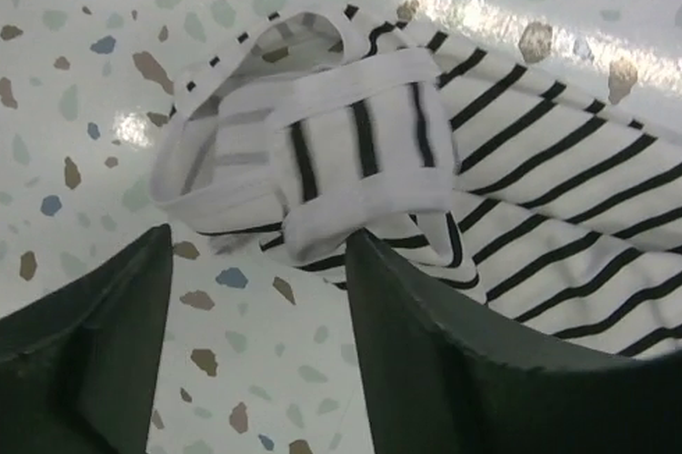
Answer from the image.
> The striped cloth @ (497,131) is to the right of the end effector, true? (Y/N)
Y.
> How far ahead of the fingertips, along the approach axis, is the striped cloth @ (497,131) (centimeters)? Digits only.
9.5
